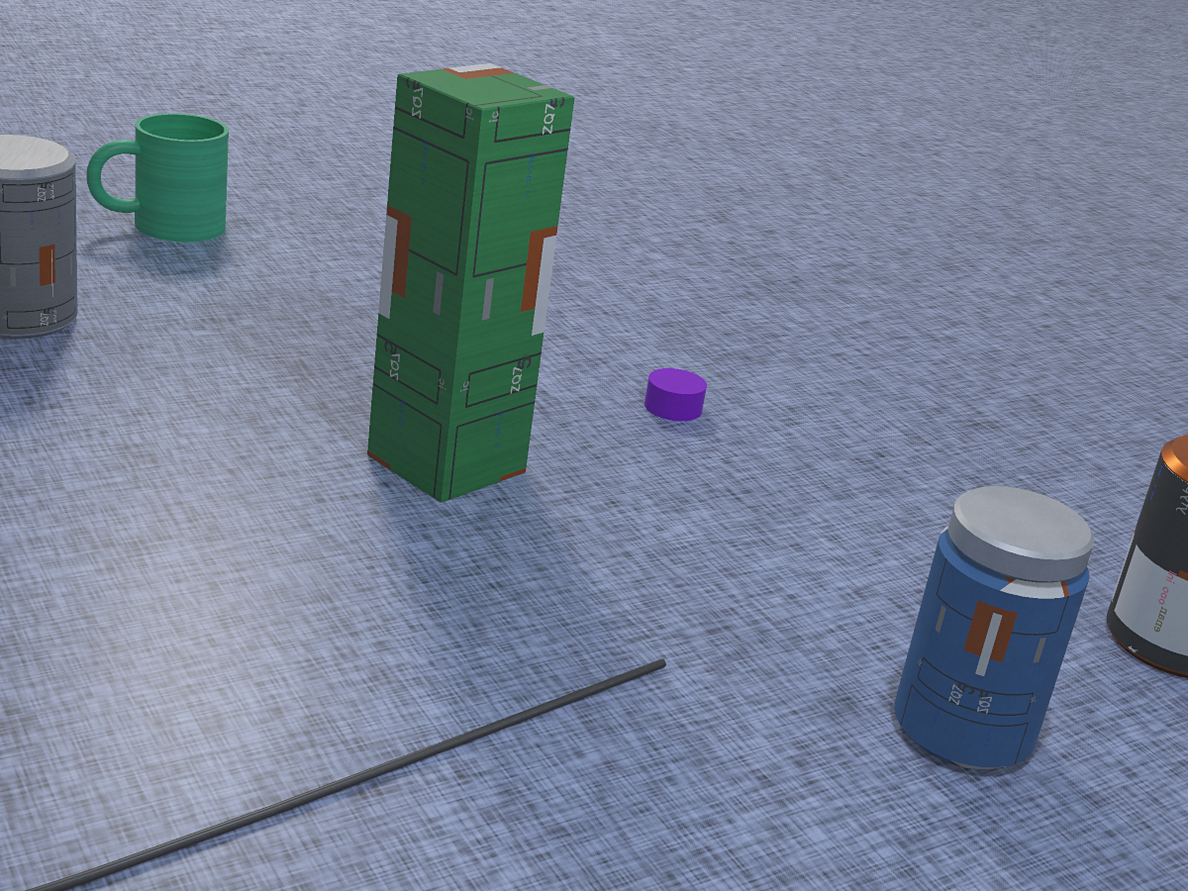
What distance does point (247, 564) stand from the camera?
812 millimetres

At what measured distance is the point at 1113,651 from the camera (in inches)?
33.43

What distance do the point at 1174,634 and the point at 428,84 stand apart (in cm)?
47.3

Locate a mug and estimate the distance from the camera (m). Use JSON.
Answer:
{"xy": [171, 176], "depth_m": 1.157}

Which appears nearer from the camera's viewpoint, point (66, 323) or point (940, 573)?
point (940, 573)

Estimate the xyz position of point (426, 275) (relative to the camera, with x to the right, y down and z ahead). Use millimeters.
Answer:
(-89, -90, 852)

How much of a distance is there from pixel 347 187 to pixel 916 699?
2.512 feet

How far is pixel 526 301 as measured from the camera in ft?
2.87

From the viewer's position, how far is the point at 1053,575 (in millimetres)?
692

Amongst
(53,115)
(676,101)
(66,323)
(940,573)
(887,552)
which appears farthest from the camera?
(676,101)

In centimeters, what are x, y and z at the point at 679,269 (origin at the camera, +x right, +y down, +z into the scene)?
(6.7, -13.8, 126.8)

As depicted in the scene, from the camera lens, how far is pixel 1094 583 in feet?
2.99

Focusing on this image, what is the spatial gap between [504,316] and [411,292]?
0.05 m

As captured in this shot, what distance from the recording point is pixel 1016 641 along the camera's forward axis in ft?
2.31

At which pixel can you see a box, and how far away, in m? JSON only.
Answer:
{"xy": [465, 274], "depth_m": 0.831}

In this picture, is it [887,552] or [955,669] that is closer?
[955,669]

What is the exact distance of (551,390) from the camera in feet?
3.41

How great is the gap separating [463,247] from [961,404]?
0.43 metres

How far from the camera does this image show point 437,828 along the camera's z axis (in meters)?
0.66
